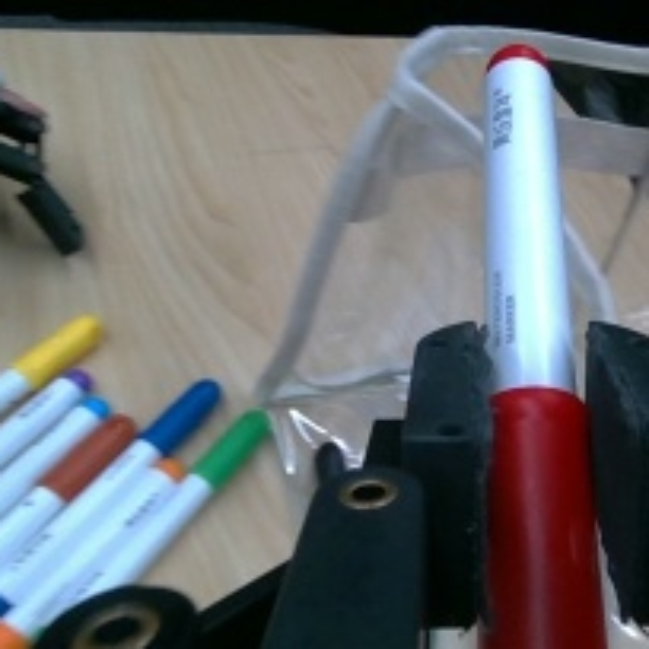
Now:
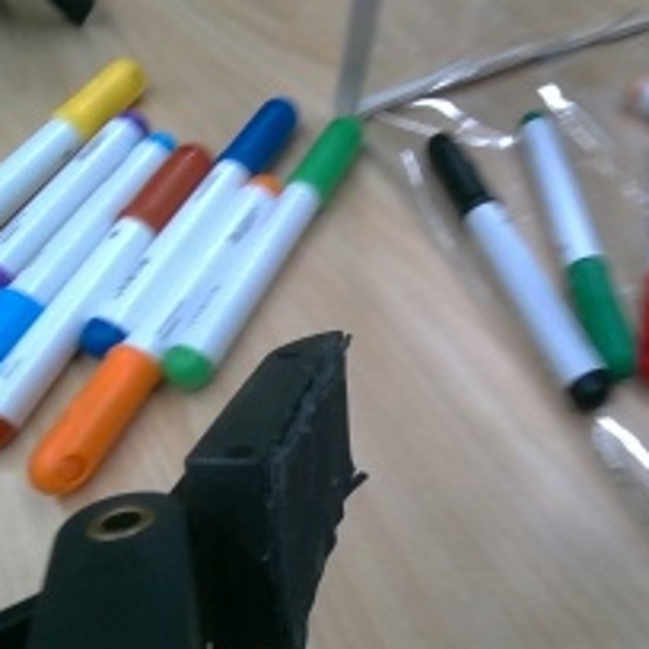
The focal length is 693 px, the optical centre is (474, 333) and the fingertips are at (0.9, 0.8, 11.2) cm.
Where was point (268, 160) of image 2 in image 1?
[182, 439]
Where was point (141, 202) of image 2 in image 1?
[60, 472]
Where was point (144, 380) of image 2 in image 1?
out of view
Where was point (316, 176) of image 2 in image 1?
[213, 471]
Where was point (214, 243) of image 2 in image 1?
[111, 526]
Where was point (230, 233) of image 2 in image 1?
[126, 518]
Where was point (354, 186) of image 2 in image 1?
[248, 475]
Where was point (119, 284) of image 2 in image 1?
[17, 556]
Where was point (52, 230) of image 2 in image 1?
out of view
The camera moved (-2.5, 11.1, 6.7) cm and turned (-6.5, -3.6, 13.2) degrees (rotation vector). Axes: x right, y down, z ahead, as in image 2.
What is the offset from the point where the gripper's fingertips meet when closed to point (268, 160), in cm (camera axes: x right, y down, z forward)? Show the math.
Match in image 1: (182, 439)
Lens distortion: small
Corrected for the turn = (182, 439) rotated by (6.5, 3.6, -13.2) degrees = (257, 415)
Parallax in y = 415 - 160 = 255 px
Pixels from centre = 415 - 333 = 82 px
Depth = (focal length * move down - pixels from centre * move ahead) / parallax = (693 * 11.1 - 82 * 6.7) / 255 = (7692.3 - 549.4) / 255 = 7142.9 / 255 = 28.0 cm
Right of the camera = (x - centre x) * depth / focal length = (268 - 474) * 28.0 / 693 = -8.3 cm
Down from the camera = (y - centre y) * depth / focal length = (160 - 333) * 28.0 / 693 = -7.0 cm
Offset = (right, down, depth) - fingertips = (-8.3, -7.0, 28.0) - (0.9, 0.8, 11.2) = (-9.2, -7.8, 16.8) cm
Is that point where the fingertips would close? no
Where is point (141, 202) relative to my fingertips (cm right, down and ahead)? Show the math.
Match in image 1: (60, 472)
Lens distortion: small
Corrected for the turn = (60, 472) rotated by (6.5, 3.6, -13.2) degrees = (156, 470)
Parallax in y = 470 - 202 = 268 px
Pixels from centre = 470 - 333 = 137 px
Depth = (focal length * move down - pixels from centre * move ahead) / parallax = (693 * 11.1 - 137 * 6.7) / 268 = (7692.3 - 917.9) / 268 = 6774.4 / 268 = 25.3 cm
Right of the camera = (x - centre x) * depth / focal length = (141 - 474) * 25.3 / 693 = -12.2 cm
Down from the camera = (y - centre y) * depth / focal length = (202 - 333) * 25.3 / 693 = -4.8 cm
Offset = (right, down, depth) - fingertips = (-12.2, -4.8, 25.3) - (0.9, 0.8, 11.2) = (-13.1, -5.6, 14.1) cm
Is that point where the fingertips would close? no
